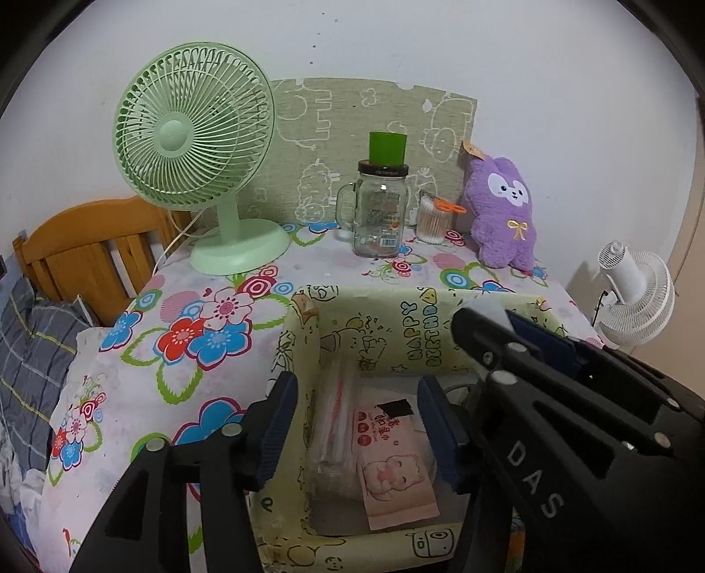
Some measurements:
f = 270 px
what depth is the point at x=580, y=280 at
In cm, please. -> 61.6 cm, roughly.
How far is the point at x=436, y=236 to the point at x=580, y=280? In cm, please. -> About 57.2 cm.
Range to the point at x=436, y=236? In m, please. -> About 0.454 m from the camera.
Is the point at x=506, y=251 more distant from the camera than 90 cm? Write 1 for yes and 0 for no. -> 0
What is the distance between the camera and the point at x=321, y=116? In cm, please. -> Roughly 38.1 cm.
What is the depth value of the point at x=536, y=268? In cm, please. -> Around 42.7 cm.
